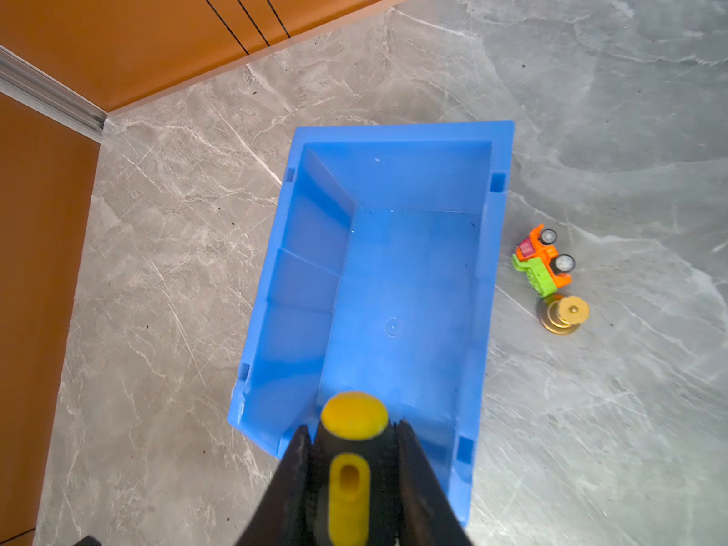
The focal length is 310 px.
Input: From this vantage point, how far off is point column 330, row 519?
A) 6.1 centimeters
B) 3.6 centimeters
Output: A
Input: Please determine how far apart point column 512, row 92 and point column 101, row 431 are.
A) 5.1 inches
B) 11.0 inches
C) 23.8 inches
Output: C
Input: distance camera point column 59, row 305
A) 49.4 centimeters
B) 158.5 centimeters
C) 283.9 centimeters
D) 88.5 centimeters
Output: A
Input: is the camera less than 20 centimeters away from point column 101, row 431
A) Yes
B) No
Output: B
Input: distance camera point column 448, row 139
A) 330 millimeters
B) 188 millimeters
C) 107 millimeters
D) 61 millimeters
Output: B
